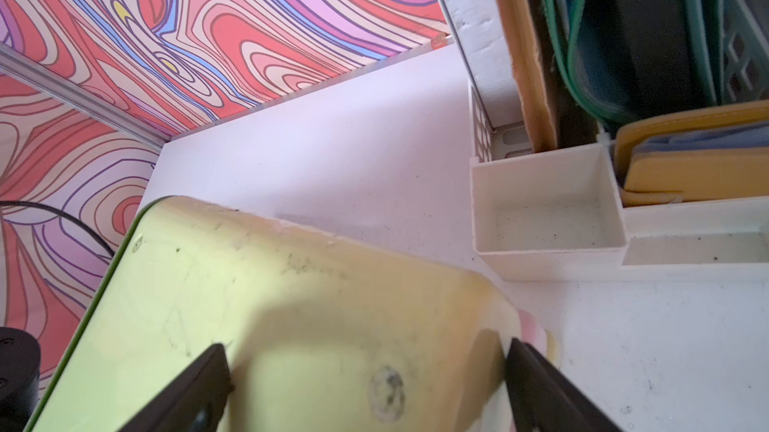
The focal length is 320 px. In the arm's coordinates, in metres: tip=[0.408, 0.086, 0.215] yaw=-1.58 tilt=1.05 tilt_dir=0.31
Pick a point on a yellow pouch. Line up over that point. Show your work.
Yellow pouch: pixel (745, 172)
Going straight down, the gripper lands at: (375, 362)
Gap right in the picture: about 0.147 m
Gap up in the picture: about 0.078 m
Picture right, in the arm's axes = (cos(yaw), sin(yaw)) = (cos(-1.58), sin(-1.58)) = (-0.009, -1.000)
Picture up, in the arm's axes = (-sin(yaw), cos(yaw)) = (1.000, -0.009)
Move = gap right * picture right + gap up * picture up = 0.147 * (-0.009, -1.000) + 0.078 * (1.000, -0.009) = (0.077, -0.148) m
Target = tip + move = (0.408, 0.086) + (0.077, -0.148) = (0.485, -0.062) m
Distance to move = sqrt(0.077^2 + (-0.148)^2) = 0.167 m
Lined up before the move (within 0.02 m)? 0.167 >= 0.02, so no
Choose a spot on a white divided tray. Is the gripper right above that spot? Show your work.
White divided tray: pixel (701, 233)
Going straight down, the gripper lands at: (375, 362)
Gap right in the picture: about 0.147 m
Gap up in the picture: about 0.074 m
Picture right, in the arm's axes = (cos(yaw), sin(yaw)) = (cos(-1.58), sin(-1.58)) = (-0.009, -1.000)
Picture up, in the arm's axes = (-sin(yaw), cos(yaw)) = (1.000, -0.009)
Move = gap right * picture right + gap up * picture up = 0.147 * (-0.009, -1.000) + 0.074 * (1.000, -0.009) = (0.073, -0.148) m
Target = tip + move = (0.408, 0.086) + (0.073, -0.148) = (0.481, -0.062) m
Distance to move = sqrt(0.073^2 + (-0.148)^2) = 0.165 m
Lined up (within 0.02 m)? 0.165 >= 0.02, so no
